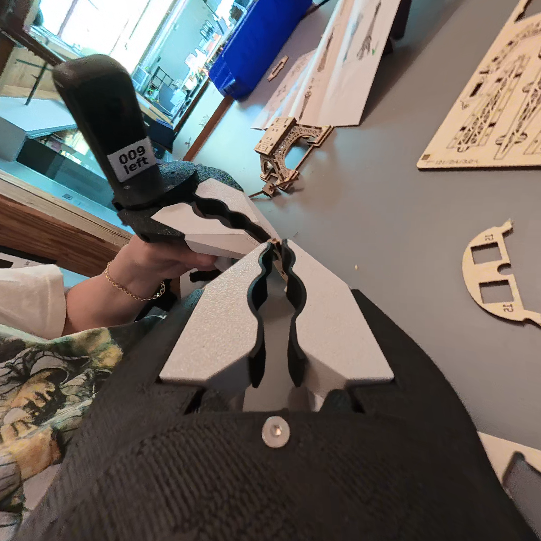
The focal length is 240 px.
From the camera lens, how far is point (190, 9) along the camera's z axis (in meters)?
4.445

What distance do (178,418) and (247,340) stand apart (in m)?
0.027

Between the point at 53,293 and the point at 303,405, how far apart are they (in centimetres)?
38.9

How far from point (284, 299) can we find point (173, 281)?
52.4 centimetres

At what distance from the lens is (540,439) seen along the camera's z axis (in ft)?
0.251

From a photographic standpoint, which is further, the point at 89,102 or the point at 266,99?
the point at 266,99

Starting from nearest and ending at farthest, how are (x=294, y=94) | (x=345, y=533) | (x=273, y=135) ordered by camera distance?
(x=345, y=533), (x=273, y=135), (x=294, y=94)

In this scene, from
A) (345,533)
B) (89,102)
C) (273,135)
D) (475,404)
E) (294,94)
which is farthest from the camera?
(294,94)

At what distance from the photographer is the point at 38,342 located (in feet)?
0.837

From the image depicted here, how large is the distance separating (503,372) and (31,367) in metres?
0.356

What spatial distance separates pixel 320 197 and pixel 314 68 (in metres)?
0.195

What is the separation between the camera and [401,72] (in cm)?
21.1

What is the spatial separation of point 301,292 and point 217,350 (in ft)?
0.126

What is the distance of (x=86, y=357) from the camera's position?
27.5 cm

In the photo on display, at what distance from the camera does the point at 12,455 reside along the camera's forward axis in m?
0.185

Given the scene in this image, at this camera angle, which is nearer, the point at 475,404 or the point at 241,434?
the point at 241,434

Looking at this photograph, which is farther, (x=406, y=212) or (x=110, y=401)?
(x=406, y=212)

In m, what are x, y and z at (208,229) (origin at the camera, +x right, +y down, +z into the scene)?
(-0.043, -0.029, 0.168)

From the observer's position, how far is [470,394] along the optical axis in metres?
0.093

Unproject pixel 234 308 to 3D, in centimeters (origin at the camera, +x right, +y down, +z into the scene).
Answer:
(-1.3, 1.3, 8.6)

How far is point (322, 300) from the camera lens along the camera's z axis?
0.291ft

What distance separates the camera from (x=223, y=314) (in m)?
0.084

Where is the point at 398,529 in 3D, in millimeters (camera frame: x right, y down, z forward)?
(20, 41, 39)
